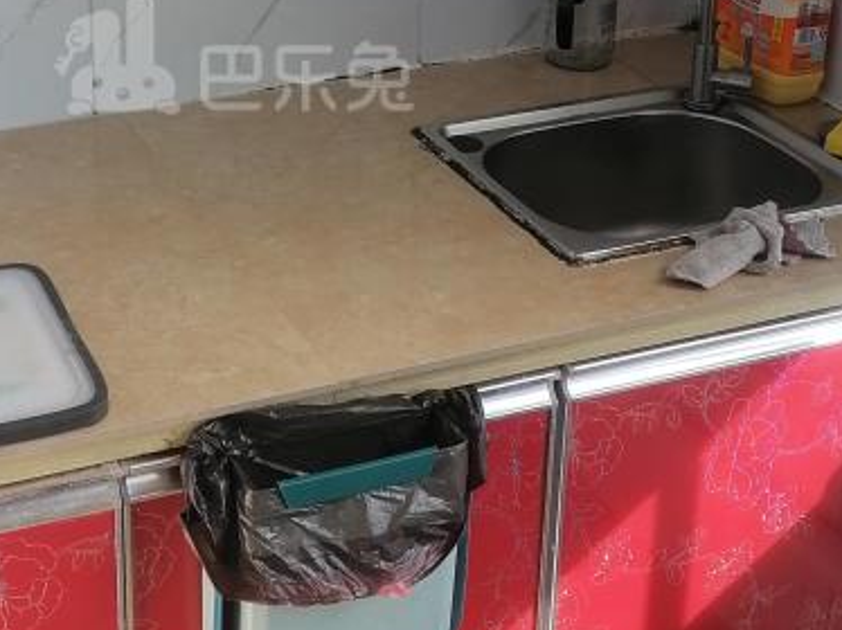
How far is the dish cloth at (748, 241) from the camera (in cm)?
172.6
